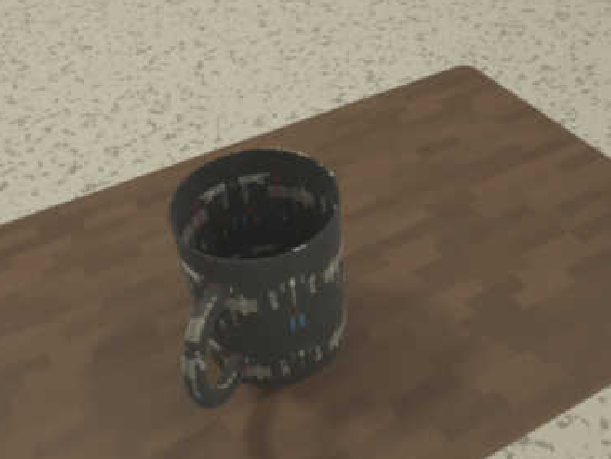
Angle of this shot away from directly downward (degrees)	47
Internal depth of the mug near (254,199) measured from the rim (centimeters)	9.3
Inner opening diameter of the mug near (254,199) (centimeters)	8.0
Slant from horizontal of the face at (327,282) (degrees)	90
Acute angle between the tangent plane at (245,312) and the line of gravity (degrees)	0
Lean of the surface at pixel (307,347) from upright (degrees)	1
